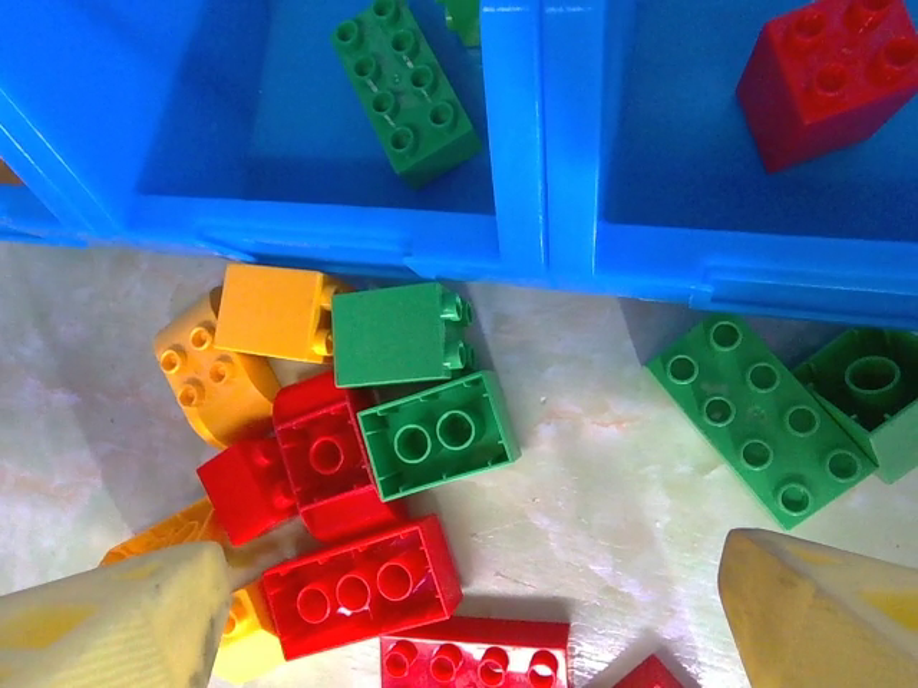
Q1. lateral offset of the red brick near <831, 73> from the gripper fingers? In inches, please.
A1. right 3.8 in

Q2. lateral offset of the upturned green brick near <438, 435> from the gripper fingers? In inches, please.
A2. left 0.4 in

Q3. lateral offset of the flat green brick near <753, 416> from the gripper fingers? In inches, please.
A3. right 3.3 in

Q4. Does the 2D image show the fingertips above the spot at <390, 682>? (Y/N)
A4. Y

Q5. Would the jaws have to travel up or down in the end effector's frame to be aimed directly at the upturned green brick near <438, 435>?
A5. down

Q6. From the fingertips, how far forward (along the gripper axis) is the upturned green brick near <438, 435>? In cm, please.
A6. 8.8 cm

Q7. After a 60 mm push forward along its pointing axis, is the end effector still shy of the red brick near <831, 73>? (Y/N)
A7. Y

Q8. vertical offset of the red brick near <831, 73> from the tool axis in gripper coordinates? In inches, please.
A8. up 3.0 in

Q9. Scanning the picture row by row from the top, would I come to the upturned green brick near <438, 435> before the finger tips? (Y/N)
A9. Y

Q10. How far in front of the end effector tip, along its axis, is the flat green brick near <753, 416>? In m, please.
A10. 0.073 m

